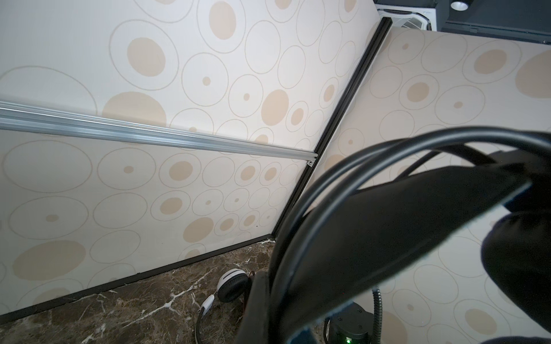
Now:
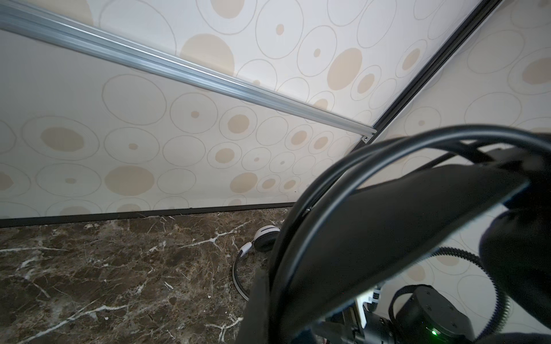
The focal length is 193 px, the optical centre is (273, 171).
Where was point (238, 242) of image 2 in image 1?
[199, 299]
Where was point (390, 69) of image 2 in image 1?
[314, 102]
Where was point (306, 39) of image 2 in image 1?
[234, 86]
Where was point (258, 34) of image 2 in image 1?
[185, 87]
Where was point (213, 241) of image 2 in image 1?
[169, 305]
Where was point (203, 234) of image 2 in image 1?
[155, 301]
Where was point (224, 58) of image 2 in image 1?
[153, 111]
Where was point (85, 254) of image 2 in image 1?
out of view
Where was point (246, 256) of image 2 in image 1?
[210, 312]
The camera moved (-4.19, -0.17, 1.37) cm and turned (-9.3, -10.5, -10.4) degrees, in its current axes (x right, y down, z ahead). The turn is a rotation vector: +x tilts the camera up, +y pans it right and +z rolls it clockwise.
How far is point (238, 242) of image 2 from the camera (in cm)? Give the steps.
Same point in image 1: (199, 299)
Lens distortion: small, but non-square pixels can throw off triangulation
Depth: about 64.3 cm
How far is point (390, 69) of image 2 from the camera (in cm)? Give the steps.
Same point in image 1: (314, 102)
Lens distortion: small, but non-square pixels can throw off triangulation
Depth: about 58.1 cm
